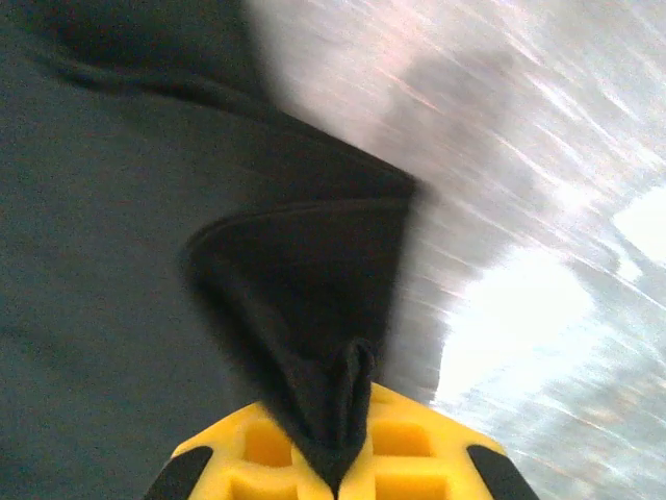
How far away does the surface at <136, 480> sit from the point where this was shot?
7.7 inches
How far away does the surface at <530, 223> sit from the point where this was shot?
4.9 inches
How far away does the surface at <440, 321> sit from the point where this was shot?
5.6 inches
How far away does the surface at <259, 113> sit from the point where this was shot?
5.1 inches
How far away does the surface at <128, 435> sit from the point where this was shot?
7.4 inches
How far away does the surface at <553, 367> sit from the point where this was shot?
5.4 inches
